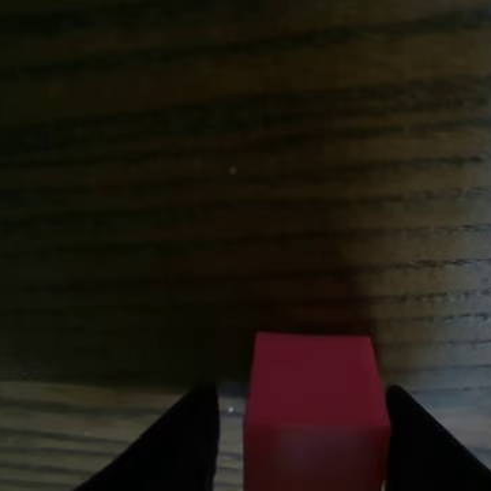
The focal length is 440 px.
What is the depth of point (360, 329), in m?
0.100
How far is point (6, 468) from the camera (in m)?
0.119
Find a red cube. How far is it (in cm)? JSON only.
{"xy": [317, 418], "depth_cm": 7.5}
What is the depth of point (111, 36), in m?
0.078
